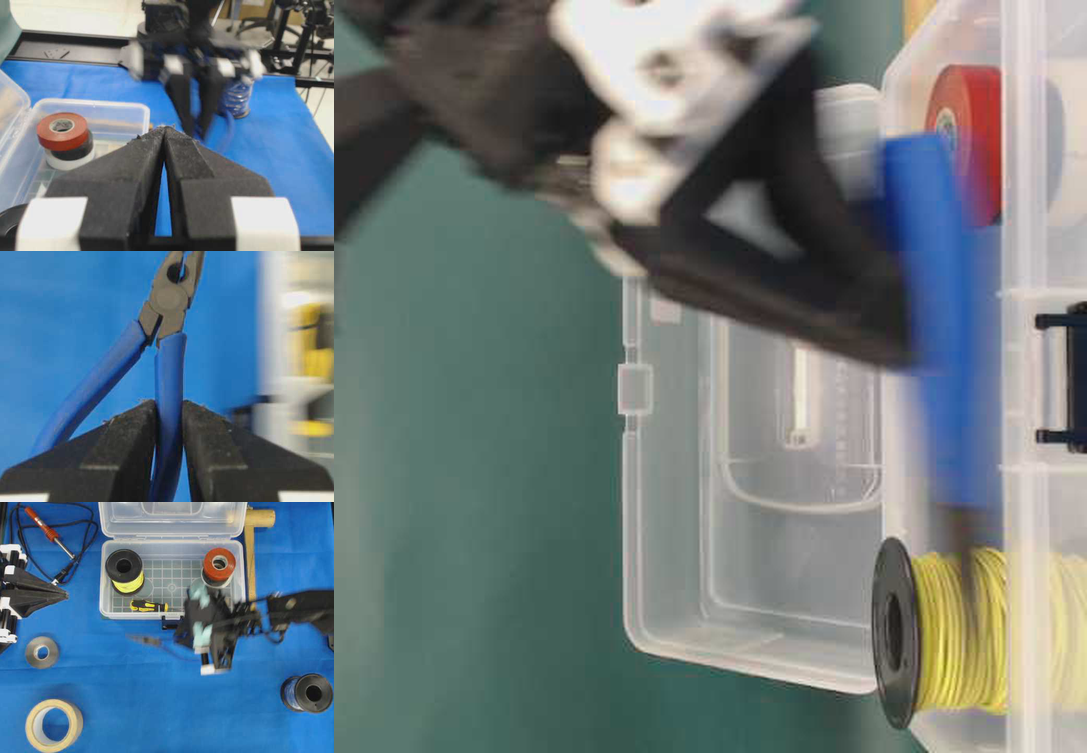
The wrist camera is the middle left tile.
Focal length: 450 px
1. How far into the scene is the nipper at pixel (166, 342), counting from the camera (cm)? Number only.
14.0
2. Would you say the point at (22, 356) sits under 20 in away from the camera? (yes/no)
Yes.
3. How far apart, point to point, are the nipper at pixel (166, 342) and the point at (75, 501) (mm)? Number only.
71
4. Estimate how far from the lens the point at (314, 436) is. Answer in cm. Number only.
28.5
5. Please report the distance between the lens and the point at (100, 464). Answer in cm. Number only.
9.2
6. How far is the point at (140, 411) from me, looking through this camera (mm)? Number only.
134
